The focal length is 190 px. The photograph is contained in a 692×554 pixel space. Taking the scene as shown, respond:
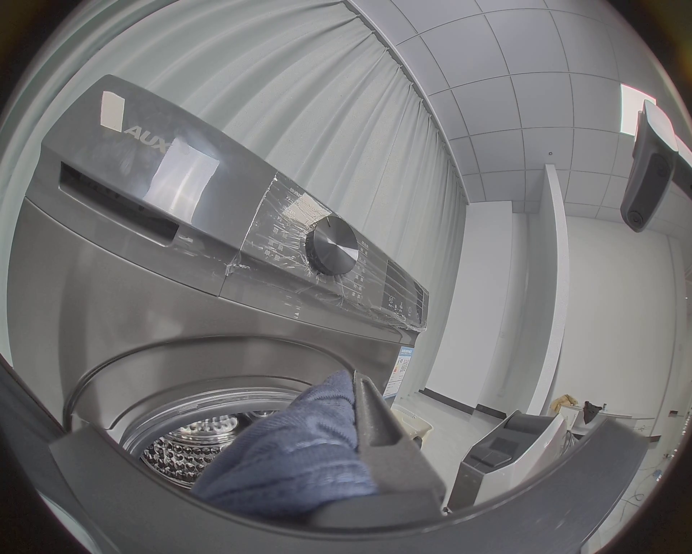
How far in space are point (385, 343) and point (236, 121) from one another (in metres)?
0.847

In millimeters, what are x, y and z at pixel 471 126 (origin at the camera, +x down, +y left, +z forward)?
(-1669, -1397, 1475)

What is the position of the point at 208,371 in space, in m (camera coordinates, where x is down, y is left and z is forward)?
(0.084, 0.122, 0.132)

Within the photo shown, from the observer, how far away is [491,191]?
219.5 cm

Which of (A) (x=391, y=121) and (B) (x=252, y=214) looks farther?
(A) (x=391, y=121)

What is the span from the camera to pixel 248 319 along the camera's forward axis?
0.144 metres

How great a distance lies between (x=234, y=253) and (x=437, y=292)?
211.1 cm

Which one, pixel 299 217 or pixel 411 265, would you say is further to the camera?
pixel 411 265

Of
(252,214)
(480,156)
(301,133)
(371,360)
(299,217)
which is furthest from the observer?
(480,156)

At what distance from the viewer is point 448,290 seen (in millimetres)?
2211

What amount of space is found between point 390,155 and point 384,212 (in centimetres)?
43.7

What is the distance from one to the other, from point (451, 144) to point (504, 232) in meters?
1.421

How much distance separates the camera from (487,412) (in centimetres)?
160.5

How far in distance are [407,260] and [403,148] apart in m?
0.887

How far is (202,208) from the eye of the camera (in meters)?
0.106

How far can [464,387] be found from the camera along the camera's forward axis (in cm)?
183.1

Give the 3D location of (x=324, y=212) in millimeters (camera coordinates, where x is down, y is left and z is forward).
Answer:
(-68, 22, 191)

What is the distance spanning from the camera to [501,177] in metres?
1.886

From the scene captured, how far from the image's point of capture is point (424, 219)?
155.1 cm

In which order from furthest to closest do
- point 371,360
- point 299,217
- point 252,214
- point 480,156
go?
1. point 480,156
2. point 371,360
3. point 299,217
4. point 252,214

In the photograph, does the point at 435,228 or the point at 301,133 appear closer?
the point at 301,133

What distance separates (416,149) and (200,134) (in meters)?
1.791

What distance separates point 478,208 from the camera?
250.1 centimetres
